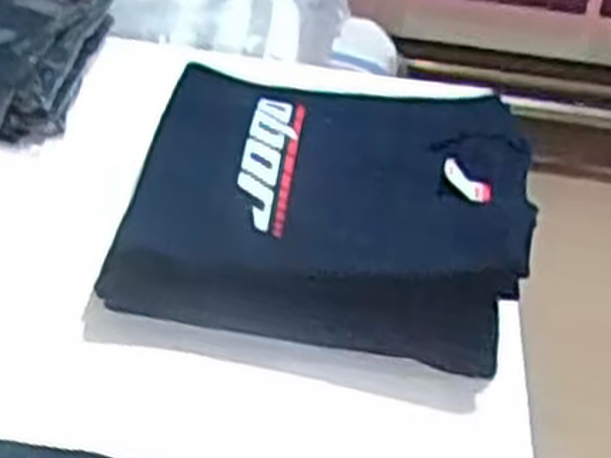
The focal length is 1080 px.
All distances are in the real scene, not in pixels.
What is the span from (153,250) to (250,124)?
156mm

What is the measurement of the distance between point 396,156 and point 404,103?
0.268 feet

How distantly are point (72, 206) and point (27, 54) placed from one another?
162mm

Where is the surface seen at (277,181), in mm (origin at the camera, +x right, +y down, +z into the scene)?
(-24, -41, 934)

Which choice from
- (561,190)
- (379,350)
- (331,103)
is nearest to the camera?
(379,350)

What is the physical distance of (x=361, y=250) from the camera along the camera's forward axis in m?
0.929

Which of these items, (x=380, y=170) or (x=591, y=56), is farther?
(x=591, y=56)

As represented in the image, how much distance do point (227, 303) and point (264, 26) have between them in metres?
0.517

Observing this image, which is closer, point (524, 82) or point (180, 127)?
point (180, 127)

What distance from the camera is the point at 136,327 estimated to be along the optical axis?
35.28 inches

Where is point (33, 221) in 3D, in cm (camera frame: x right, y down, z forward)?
(-27.7, -0.7, 108.2)

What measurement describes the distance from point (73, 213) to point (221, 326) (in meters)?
0.265

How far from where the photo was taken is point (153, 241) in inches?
35.09

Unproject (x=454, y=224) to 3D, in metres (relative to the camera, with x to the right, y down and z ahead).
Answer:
(0.129, -0.004, 0.960)

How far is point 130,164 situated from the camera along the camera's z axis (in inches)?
43.97

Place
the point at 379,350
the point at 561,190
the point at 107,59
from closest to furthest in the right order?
the point at 379,350
the point at 107,59
the point at 561,190

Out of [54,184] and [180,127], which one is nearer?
[180,127]

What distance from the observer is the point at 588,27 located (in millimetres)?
2610

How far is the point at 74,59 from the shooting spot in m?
1.172

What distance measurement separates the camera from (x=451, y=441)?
34.47 inches

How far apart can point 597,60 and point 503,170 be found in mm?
1857

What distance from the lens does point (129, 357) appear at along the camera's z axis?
894 millimetres

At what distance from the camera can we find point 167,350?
881 millimetres
